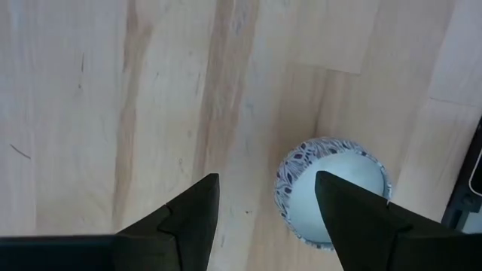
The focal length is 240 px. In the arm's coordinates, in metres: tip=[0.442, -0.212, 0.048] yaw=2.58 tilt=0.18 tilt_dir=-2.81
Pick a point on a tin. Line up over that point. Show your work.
Tin: pixel (337, 197)
Going straight down, the gripper lands at: (250, 152)
Offset right in the image ≈ 0.020 m
Offset up in the image ≈ 0.003 m
Image right, in the arm's axes = (cos(yaw), sin(yaw)) = (cos(2.58), sin(2.58)) = (-0.846, 0.533)
Image up, in the arm's axes = (-sin(yaw), cos(yaw)) = (-0.533, -0.846)
Move = offset right × image right + offset up × image up = 0.020 × (-0.846, 0.533) + 0.003 × (-0.533, -0.846) = (-0.019, 0.008) m
Target = tip + move = (0.442, -0.212) + (-0.019, 0.008) = (0.423, -0.204) m
Length of the move = √((-0.019)² + 0.008²) = 0.021 m
Lined up to begin with (within 0.02 m)? 0.021 ≥ 0.02, so no
